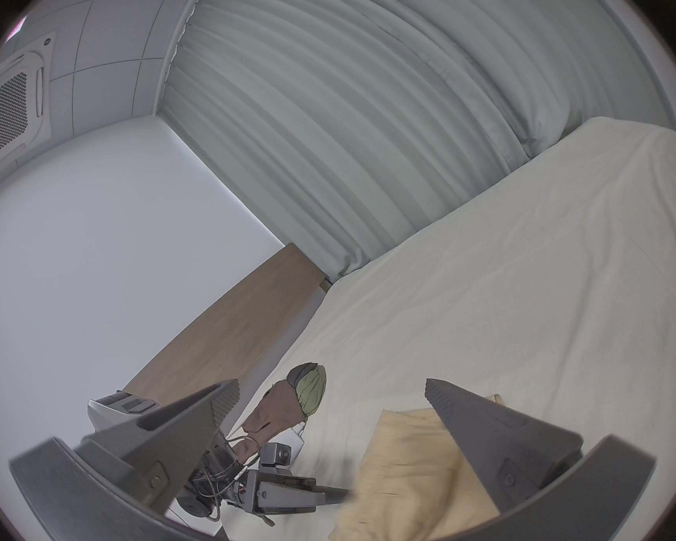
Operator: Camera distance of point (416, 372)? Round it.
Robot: Roughly 37 cm from the viewpoint.
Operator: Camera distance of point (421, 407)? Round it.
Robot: Roughly 29 cm from the viewpoint.
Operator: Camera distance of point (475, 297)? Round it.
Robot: Roughly 41 cm from the viewpoint.
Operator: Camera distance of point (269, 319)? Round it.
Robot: Roughly 115 cm from the viewpoint.
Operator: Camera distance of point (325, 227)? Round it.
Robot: Roughly 139 cm from the viewpoint.
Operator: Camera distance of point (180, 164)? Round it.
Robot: Roughly 128 cm from the viewpoint.
